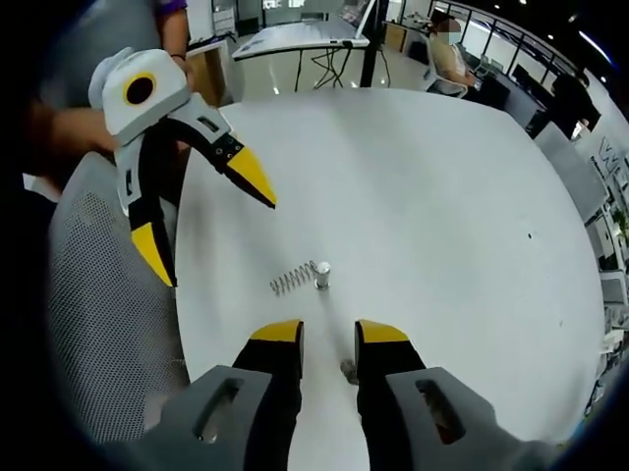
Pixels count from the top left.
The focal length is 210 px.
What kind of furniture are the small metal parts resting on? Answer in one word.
Table
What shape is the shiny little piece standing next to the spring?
A small upright cylinder
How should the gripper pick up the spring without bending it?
Gently, without squeezing or stretching it
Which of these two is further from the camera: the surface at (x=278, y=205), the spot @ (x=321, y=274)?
surface at (x=278, y=205)
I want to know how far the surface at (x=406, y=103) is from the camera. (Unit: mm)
421
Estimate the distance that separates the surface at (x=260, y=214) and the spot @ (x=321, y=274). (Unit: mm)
132
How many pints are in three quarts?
Six pints
